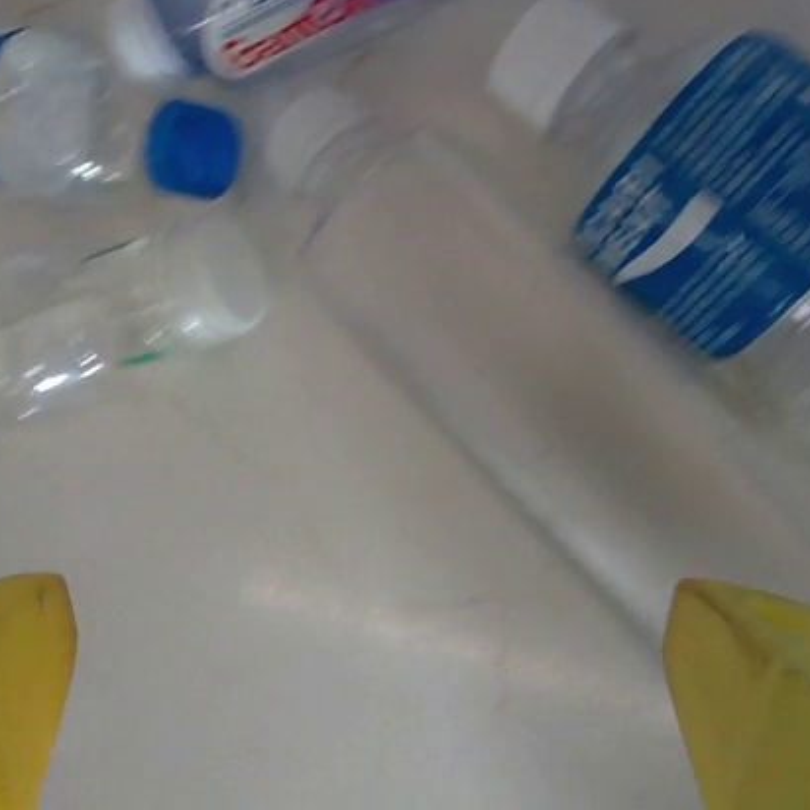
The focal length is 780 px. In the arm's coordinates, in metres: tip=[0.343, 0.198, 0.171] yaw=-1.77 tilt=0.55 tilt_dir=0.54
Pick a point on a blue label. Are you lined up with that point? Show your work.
Blue label: at (767, 170)
Spot straight below the gripper: (529, 451)
Error right in the picture ≈ 0.048 m
Error up in the picture ≈ 0.064 m
Picture right, in the arm's axes = (cos(yaw), sin(yaw)) = (cos(-1.77), sin(-1.77)) = (-0.198, -0.980)
Picture up, in the arm's axes = (-sin(yaw), cos(yaw)) = (0.980, -0.198)
Move = error right × picture right + error up × picture up = 0.048 × (-0.198, -0.980) + 0.064 × (0.980, -0.198) = (0.053, -0.060) m
Goal = tip + move = (0.343, 0.198) + (0.053, -0.060) = (0.396, 0.138) m
Distance to move = √(0.053² + (-0.060)²) = 0.080 m
Lined up (within 0.02 m)? 0.080 ≥ 0.02, so no
